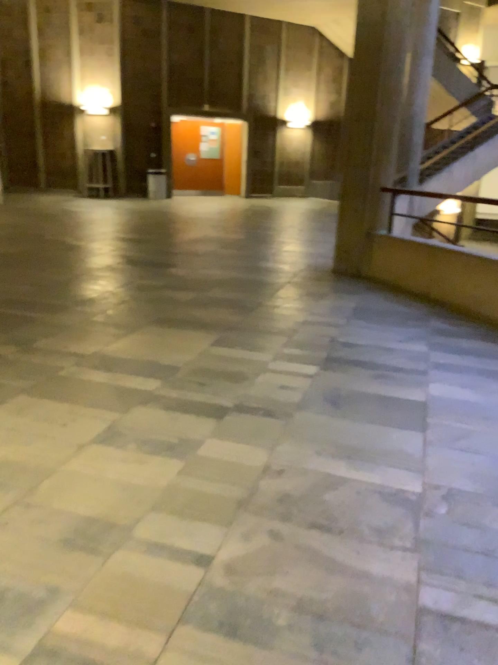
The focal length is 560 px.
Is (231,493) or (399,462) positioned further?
(399,462)

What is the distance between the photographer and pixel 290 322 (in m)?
4.14

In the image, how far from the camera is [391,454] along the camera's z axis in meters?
2.35

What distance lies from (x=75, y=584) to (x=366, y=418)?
5.04 feet

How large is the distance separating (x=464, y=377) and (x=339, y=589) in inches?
76.1

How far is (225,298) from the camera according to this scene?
4.69 meters

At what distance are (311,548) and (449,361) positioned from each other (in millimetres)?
2038

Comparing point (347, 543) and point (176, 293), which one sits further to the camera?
point (176, 293)

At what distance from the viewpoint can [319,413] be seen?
107 inches

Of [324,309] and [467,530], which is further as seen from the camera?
[324,309]

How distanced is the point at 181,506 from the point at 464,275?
10.9 feet

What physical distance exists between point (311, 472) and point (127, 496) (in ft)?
2.33

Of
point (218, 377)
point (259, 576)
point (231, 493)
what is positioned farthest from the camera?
point (218, 377)

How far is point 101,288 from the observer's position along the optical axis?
15.9 ft

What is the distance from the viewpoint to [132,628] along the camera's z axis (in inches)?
56.9

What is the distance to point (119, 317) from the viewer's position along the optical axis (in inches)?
162

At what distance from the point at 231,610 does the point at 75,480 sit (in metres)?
0.86

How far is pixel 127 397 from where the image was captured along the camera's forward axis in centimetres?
281

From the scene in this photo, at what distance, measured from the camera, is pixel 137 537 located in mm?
1796

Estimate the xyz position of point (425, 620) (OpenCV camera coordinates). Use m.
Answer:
(0.48, 0.80, 1.50)

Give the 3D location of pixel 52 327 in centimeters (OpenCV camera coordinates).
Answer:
(-136, 1, 386)

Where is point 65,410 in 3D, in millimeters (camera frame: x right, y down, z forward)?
(-872, 405, 2654)

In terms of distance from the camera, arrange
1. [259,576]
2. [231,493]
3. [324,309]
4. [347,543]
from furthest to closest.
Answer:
[324,309] → [231,493] → [347,543] → [259,576]
